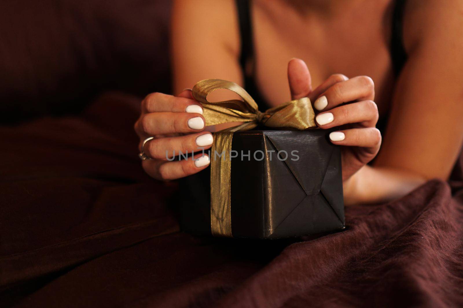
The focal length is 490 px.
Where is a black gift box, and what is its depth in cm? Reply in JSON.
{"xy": [273, 186], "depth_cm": 41.0}
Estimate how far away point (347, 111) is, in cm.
44.3
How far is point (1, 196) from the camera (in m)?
0.45
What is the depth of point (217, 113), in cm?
46.2
